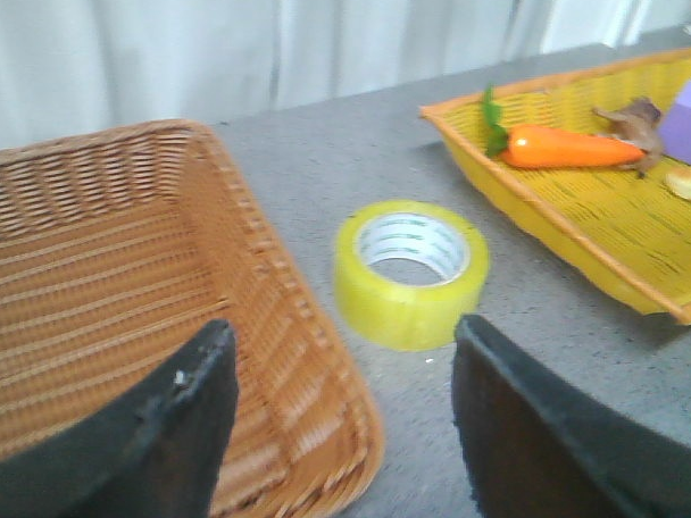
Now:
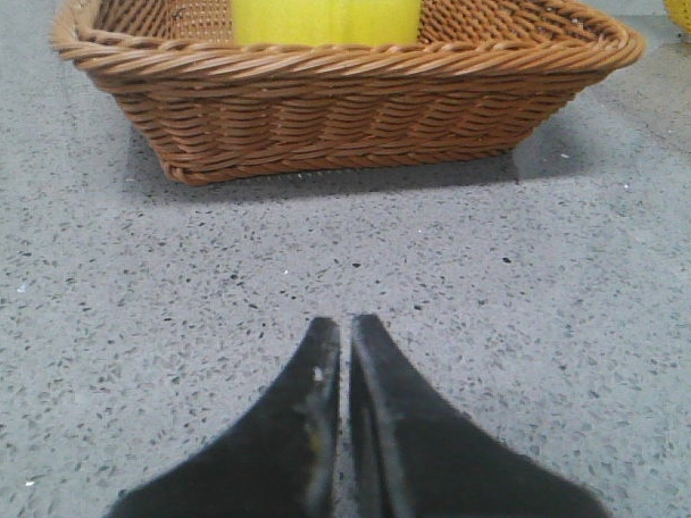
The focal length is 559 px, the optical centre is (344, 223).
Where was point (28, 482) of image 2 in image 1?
out of view
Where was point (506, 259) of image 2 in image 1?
out of view
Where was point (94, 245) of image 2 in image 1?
out of view
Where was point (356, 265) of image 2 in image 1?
out of view
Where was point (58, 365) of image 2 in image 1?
out of view
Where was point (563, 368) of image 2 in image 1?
out of view
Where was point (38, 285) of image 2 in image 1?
out of view
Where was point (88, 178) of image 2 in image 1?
out of view
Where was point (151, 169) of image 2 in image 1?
out of view
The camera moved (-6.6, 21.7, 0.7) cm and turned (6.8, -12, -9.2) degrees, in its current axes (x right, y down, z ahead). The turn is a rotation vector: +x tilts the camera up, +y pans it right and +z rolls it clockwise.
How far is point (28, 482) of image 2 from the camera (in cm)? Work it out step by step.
In image 1: out of view, so can't triangulate
Depth by eye ≈ 13.5 cm
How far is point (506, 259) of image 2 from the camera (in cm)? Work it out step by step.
In image 1: out of view, so can't triangulate
Depth by eye ≈ 21.9 cm
